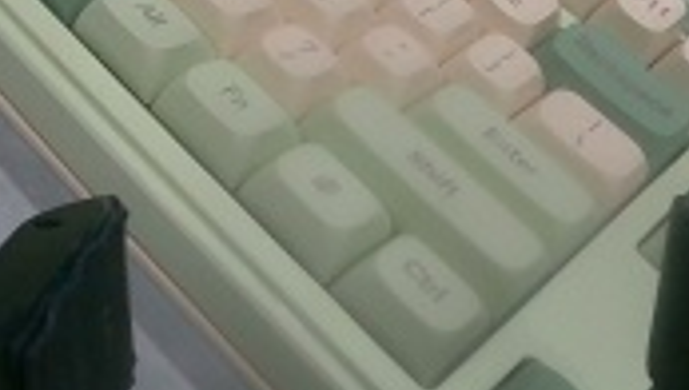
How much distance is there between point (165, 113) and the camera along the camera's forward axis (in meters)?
0.15

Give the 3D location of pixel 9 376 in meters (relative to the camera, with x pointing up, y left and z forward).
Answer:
(-0.014, 0.026, 0.067)

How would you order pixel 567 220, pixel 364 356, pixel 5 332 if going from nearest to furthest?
pixel 5 332 → pixel 364 356 → pixel 567 220

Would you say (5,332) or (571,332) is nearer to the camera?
(5,332)

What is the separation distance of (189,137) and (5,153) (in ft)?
0.13

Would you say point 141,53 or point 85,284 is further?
point 141,53

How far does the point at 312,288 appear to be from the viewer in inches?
5.61

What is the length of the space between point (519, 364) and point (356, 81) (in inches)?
2.53

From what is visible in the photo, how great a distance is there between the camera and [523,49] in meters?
0.19

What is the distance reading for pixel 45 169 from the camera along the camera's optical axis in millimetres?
166

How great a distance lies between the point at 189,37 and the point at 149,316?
0.05m

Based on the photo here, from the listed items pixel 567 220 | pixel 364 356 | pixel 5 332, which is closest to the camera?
pixel 5 332

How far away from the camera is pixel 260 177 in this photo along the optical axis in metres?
0.15

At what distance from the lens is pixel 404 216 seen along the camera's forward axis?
0.15m

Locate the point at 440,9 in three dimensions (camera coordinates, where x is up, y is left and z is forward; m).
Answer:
(0.039, -0.020, 0.187)

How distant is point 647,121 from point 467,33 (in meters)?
0.04

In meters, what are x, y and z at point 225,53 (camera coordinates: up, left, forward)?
(0.027, 0.023, 0.167)

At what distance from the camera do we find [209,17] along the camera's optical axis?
168 millimetres

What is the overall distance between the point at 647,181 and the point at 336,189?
71 millimetres

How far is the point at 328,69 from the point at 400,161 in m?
0.02

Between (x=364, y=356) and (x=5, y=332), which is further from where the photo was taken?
(x=364, y=356)

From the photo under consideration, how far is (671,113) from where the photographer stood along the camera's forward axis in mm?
184

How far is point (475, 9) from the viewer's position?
19.4 centimetres
